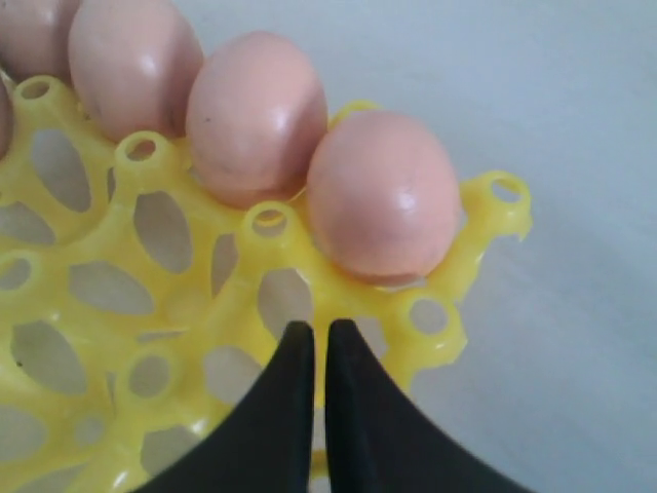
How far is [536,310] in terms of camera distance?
6.98 inches

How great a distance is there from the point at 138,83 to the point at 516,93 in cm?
15.7

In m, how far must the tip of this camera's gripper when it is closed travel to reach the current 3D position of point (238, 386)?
0.056

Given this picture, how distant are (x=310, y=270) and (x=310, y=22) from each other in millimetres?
156

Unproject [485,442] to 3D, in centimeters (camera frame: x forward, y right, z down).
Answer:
(15.8, 4.9, 6.8)

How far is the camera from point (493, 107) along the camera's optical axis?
0.220m

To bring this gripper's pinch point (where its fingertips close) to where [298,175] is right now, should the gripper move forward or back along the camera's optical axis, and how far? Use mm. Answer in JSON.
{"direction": "forward", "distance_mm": 30}

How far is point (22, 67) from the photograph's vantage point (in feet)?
0.577

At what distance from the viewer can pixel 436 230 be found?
0.135m

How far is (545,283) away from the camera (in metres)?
0.182

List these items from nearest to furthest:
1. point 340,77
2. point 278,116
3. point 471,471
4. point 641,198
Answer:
1. point 471,471
2. point 278,116
3. point 641,198
4. point 340,77

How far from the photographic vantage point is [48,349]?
0.164 m

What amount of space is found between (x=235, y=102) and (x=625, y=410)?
0.497ft

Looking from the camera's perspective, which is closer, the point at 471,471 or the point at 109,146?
the point at 471,471

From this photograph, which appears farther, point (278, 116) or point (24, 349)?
point (24, 349)

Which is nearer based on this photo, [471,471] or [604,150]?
[471,471]

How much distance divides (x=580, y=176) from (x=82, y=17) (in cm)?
18.6

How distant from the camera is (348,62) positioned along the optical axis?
23.7cm

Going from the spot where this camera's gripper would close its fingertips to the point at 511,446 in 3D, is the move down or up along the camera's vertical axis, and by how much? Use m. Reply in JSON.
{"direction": "down", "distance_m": 0.037}

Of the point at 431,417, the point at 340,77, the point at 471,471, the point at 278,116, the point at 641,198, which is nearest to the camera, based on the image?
the point at 471,471

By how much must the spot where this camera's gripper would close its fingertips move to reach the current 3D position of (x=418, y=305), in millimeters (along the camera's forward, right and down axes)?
(21, 26, -9)

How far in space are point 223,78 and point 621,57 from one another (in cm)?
19.0

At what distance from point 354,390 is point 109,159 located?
4.78 inches

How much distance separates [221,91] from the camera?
137 mm

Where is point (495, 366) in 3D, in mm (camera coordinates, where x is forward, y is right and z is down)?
(169, 56, 47)

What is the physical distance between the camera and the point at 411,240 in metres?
0.133

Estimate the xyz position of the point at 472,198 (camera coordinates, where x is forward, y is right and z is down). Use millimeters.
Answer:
(155, 45, -8)
